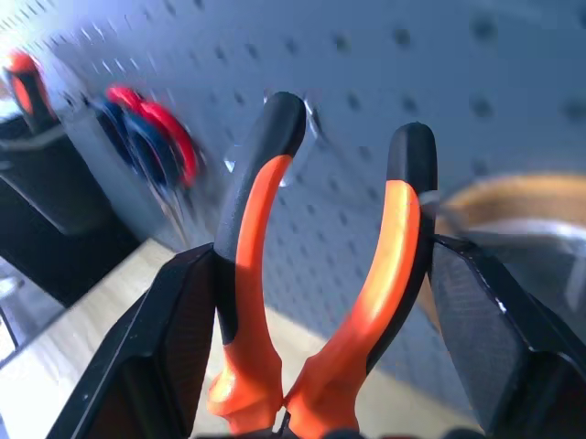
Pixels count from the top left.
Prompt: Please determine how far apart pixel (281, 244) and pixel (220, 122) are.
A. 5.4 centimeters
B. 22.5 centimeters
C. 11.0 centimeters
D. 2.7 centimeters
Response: C. 11.0 centimeters

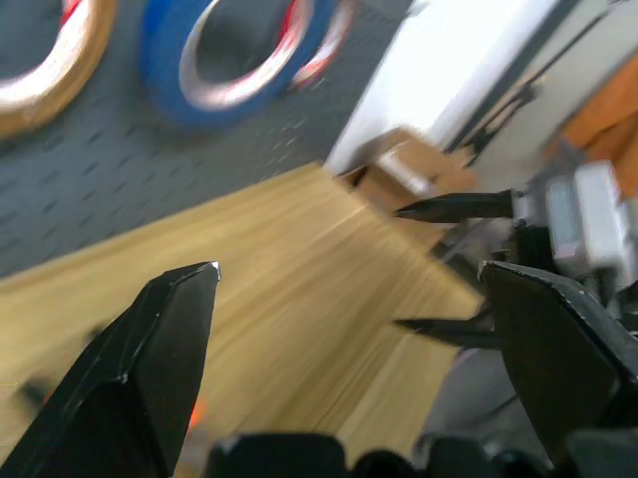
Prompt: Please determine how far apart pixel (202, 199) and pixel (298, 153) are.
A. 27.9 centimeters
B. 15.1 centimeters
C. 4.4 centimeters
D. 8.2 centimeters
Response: B. 15.1 centimeters

